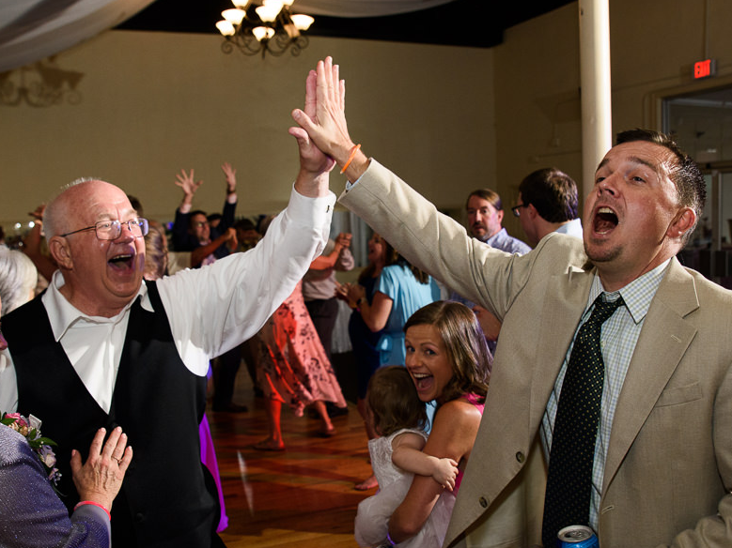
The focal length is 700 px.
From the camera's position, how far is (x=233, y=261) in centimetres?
174

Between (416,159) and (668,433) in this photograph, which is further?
(416,159)

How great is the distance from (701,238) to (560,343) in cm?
707

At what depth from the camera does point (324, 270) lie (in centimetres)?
565

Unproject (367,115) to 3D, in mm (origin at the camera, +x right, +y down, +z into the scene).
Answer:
(22, -2162, 9641)

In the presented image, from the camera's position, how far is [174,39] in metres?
8.56

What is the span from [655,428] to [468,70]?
9642 millimetres

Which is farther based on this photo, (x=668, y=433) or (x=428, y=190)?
(x=428, y=190)

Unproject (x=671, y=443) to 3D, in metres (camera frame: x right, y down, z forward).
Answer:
(0.51, 0.28, 1.16)

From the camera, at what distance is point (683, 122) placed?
301 inches

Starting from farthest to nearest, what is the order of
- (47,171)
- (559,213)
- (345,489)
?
(47,171), (345,489), (559,213)

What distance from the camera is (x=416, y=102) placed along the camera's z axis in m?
9.93

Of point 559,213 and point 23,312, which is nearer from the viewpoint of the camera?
point 23,312

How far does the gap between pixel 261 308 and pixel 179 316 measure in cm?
20

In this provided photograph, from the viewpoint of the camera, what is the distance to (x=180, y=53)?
8607 millimetres

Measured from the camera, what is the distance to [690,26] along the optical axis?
23.7 feet

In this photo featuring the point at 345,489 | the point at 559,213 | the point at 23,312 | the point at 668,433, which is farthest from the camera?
the point at 345,489

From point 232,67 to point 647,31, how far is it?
4848 millimetres

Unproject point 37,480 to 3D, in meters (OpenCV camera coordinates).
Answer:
(-0.57, 0.36, 1.20)

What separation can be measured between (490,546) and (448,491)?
0.59 meters

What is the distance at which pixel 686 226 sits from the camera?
4.28 feet

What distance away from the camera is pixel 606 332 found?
4.30ft

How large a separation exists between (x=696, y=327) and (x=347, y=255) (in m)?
4.56
